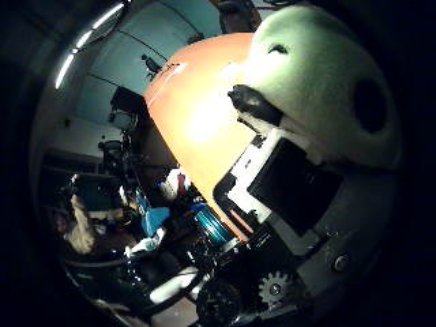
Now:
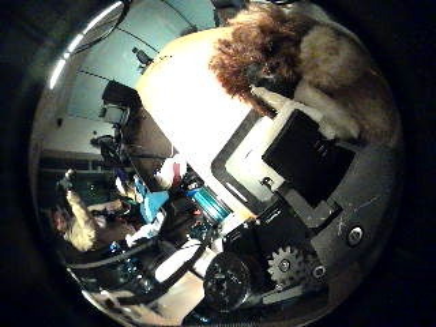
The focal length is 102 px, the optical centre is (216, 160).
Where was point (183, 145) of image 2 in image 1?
[186, 160]
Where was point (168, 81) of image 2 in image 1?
[174, 91]
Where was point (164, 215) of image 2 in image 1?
[164, 231]
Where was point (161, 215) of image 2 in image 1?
[161, 231]
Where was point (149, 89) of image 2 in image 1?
[156, 98]
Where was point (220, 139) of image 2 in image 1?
[225, 158]
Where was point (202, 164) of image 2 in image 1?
[203, 185]
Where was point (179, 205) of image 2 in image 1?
[180, 221]
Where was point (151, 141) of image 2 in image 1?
[158, 150]
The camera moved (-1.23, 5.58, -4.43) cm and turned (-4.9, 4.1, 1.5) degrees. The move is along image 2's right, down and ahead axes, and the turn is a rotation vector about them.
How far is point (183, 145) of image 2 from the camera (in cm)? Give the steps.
Same point in image 1: (186, 160)
Lens distortion: small
With the camera's turn undone = (186, 160) rotated by (4.9, -4.1, -1.5) degrees = (178, 152)
Disparity in y = 152 - 145 = 7 px, too small to triangulate
Depth ~ 63.7 cm
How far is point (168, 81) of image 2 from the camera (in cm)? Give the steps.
Same point in image 1: (174, 91)
Lens distortion: too large to triangulate
Depth ~ 80.9 cm
